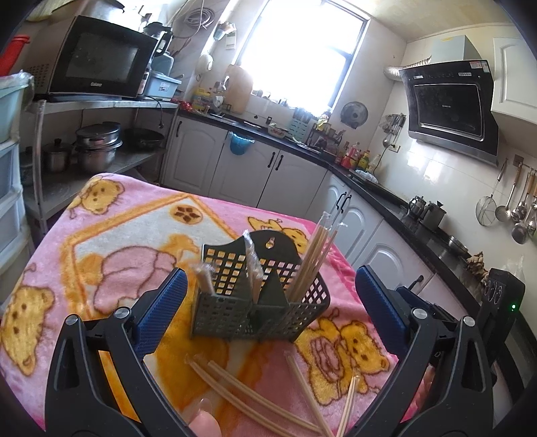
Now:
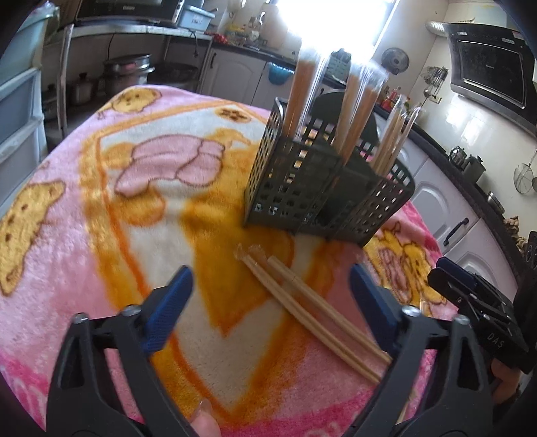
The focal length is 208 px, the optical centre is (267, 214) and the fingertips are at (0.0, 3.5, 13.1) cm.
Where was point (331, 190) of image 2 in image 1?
[252, 314]
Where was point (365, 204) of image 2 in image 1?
[284, 320]
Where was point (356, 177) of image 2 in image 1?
[270, 308]
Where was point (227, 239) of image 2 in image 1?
[178, 349]
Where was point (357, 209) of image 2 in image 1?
[278, 323]
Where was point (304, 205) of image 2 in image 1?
[232, 325]
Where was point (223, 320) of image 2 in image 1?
[180, 403]
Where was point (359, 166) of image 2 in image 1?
[273, 298]
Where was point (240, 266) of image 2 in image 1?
[188, 368]
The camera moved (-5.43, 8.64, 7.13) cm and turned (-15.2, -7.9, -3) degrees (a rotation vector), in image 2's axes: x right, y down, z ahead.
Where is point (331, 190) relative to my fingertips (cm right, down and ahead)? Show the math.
In image 1: (252, 314)
Lens distortion: too large to triangulate
Depth by eye ~ 19.9 cm
Right of the camera ~ 6.4 cm
Down from the camera ~ -2.4 cm
From the fingertips = (right, down, depth) - fingertips = (6.4, -2.4, 19.9) - (0.0, 3.5, 13.1) = (6.4, -5.9, 6.8) cm
Is that point where the fingertips would close? no
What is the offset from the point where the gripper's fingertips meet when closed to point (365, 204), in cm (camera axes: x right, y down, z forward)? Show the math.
In image 1: (284, 320)
Lens distortion: too large to triangulate
Depth by eye ~ 21.3 cm
Right of the camera ~ 10.9 cm
Down from the camera ~ -1.2 cm
From the fingertips = (right, down, depth) - fingertips = (10.9, -1.2, 21.3) - (0.0, 3.5, 13.1) = (10.9, -4.7, 8.2) cm
Is that point where the fingertips would close? no
